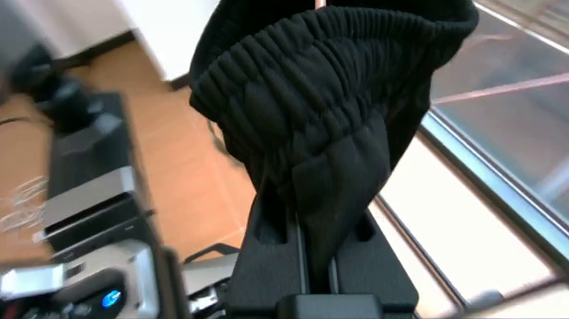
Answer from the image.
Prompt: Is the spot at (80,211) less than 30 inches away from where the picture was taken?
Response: Yes.

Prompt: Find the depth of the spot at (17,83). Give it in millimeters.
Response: 391 millimeters.

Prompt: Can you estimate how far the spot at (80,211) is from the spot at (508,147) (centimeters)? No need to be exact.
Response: 141 centimeters.

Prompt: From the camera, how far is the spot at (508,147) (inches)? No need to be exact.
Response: 46 inches.

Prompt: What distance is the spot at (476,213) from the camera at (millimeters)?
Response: 1116 millimeters.

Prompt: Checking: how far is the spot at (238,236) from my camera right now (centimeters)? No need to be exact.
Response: 124 centimeters.

